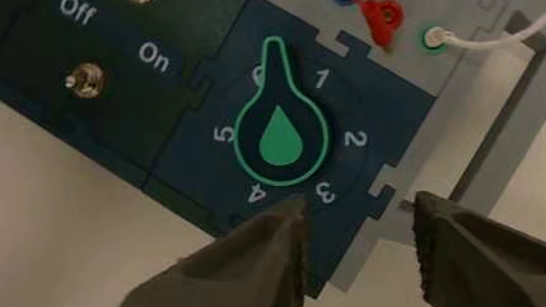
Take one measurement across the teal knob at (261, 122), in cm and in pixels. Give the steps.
Physical span: about 3.6 cm
Edge pixels: (234, 137), (307, 97)
Span in pixels = sqrt((307 - 234)^2 + (137 - 97)^2) = 83 px
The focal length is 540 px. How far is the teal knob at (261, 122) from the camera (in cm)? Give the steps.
Distance from the camera = focal length * physical span / span in pixels = 540 * 3.6 / 83 = 23.4 cm
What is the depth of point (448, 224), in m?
0.113
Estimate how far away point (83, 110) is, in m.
0.266
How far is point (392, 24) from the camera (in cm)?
24.7
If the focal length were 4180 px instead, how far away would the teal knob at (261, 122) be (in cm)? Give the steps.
Distance from the camera = focal length * physical span / span in pixels = 4180 * 3.6 / 83 = 181.3 cm
